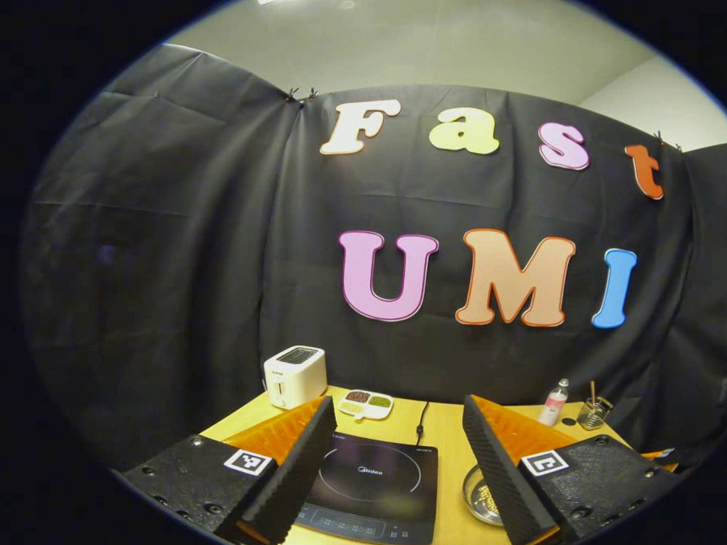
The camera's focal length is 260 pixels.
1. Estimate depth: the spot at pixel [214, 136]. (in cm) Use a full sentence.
The depth of the spot at pixel [214, 136] is 68.6 cm.
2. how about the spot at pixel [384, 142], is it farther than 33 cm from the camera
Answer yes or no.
yes
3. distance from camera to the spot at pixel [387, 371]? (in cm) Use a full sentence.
The distance between the lens and the spot at pixel [387, 371] is 78.5 cm.
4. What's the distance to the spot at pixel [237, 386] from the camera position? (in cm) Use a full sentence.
The camera sees the spot at pixel [237, 386] at a depth of 77.6 cm.
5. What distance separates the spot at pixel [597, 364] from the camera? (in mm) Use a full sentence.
The range from the camera to the spot at pixel [597, 364] is 579 mm.
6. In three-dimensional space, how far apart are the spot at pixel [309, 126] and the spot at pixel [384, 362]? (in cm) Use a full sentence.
The spot at pixel [309, 126] and the spot at pixel [384, 362] sit about 107.9 cm from each other.
